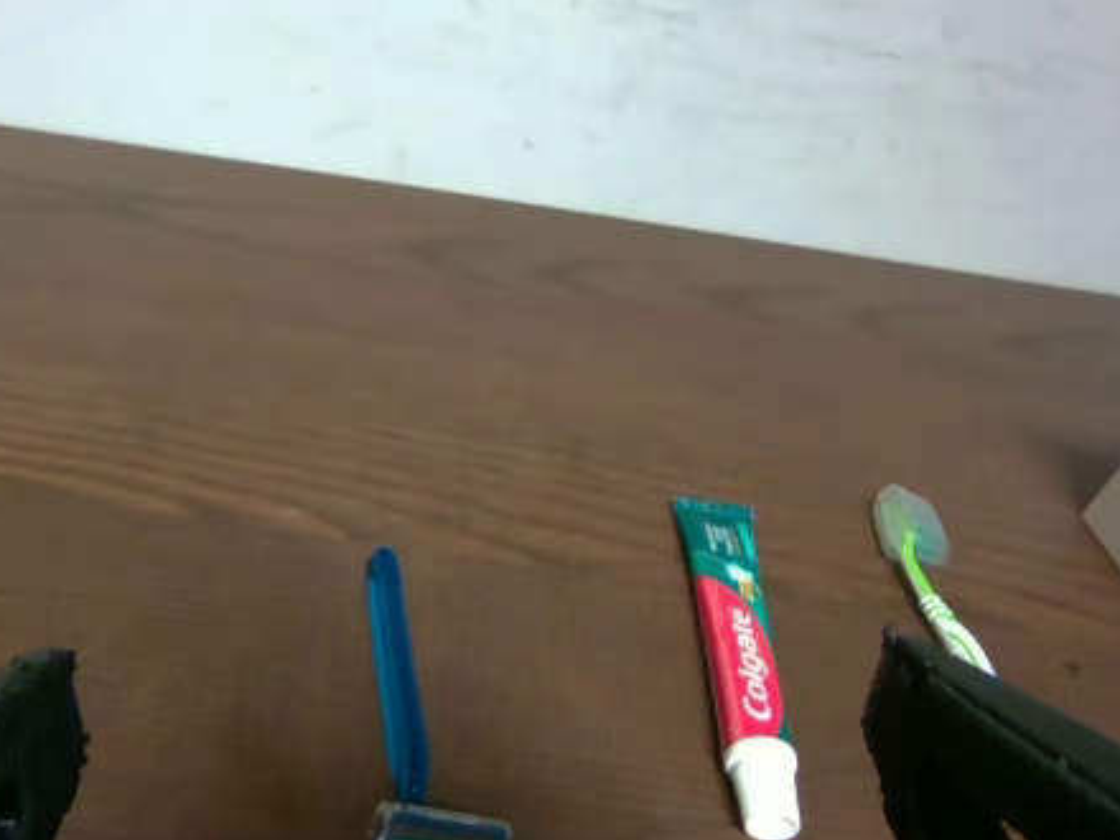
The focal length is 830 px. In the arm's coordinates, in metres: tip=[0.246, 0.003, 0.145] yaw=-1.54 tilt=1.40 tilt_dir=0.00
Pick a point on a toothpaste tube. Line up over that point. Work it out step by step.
Toothpaste tube: pixel (716, 523)
Where the gripper would land: below the picture
Offset right in the picture ≈ 0.131 m
Offset up in the picture ≈ 0.187 m
Picture right, in the arm's axes = (cos(yaw), sin(yaw)) = (cos(-1.54), sin(-1.54)) = (0.031, -1.000)
Picture up, in the arm's axes = (-sin(yaw), cos(yaw)) = (1.000, 0.031)
Move = offset right × picture right + offset up × picture up = 0.131 × (0.031, -1.000) + 0.187 × (1.000, 0.031) = (0.191, -0.125) m
Goal = tip + move = (0.246, 0.003) + (0.191, -0.125) = (0.437, -0.122) m
Distance to move = √(0.191² + (-0.125)²) = 0.228 m
Lined up before the move (within 0.02 m)? 0.228 ≥ 0.02, so no
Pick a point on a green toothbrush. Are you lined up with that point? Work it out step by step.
Green toothbrush: pixel (915, 540)
Where the gripper would land: below the picture
Offset right in the picture ≈ 0.218 m
Offset up in the picture ≈ 0.187 m
Picture right, in the arm's axes = (cos(yaw), sin(yaw)) = (cos(-1.54), sin(-1.54)) = (0.031, -1.000)
Picture up, in the arm's axes = (-sin(yaw), cos(yaw)) = (1.000, 0.031)
Move = offset right × picture right + offset up × picture up = 0.218 × (0.031, -1.000) + 0.187 × (1.000, 0.031) = (0.194, -0.212) m
Goal = tip + move = (0.246, 0.003) + (0.194, -0.212) = (0.440, -0.209) m
Distance to move = √(0.194² + (-0.212)²) = 0.287 m
Lined up (within 0.02 m)? 0.287 ≥ 0.02, so no
